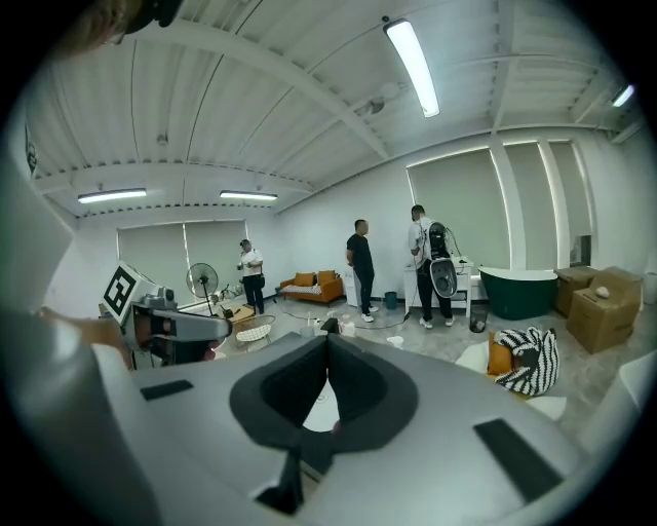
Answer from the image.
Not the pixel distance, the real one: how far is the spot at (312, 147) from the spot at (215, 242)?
335 cm
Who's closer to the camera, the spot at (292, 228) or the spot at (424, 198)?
The spot at (424, 198)
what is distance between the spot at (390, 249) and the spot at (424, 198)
108 cm
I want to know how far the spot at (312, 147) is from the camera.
208 cm
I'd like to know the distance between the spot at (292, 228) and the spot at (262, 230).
91 cm
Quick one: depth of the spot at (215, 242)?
354 cm
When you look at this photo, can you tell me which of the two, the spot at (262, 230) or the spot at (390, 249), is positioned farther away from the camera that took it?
The spot at (262, 230)
